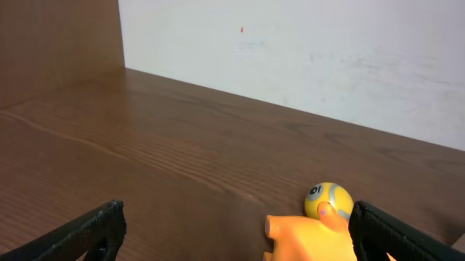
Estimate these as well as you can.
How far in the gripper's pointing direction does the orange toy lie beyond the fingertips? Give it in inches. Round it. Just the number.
3
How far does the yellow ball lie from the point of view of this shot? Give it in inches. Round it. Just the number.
11
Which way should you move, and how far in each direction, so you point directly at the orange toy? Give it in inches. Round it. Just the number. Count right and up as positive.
3, -4
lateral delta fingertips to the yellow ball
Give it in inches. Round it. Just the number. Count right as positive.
4
